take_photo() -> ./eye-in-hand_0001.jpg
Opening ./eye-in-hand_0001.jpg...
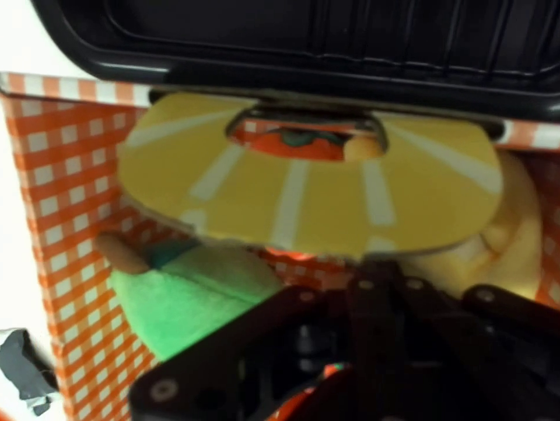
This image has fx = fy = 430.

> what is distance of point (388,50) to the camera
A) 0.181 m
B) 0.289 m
A) 0.181 m
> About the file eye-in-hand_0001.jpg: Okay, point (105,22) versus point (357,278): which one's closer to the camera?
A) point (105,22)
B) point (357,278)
B) point (357,278)
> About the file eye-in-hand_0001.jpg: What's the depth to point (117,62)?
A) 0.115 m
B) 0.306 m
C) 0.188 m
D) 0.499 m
C) 0.188 m
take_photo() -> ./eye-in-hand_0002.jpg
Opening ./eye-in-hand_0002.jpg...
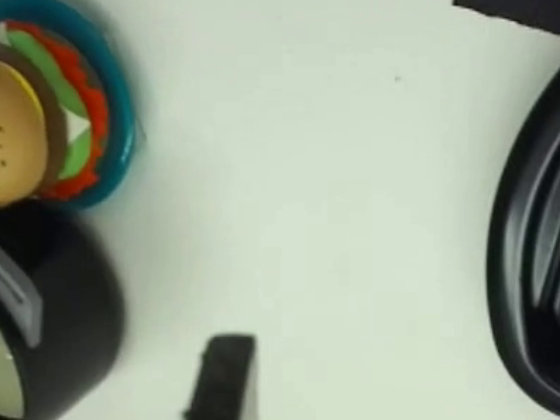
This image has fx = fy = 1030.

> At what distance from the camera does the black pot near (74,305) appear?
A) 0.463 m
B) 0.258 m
A) 0.463 m
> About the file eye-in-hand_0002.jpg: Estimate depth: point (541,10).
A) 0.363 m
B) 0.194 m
A) 0.363 m
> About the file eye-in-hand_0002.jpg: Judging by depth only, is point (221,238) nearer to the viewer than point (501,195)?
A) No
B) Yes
A) No
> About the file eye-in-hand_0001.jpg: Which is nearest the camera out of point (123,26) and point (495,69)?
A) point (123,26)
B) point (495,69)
B) point (495,69)
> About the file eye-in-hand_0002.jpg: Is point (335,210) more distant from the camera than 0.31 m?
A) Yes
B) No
A) Yes
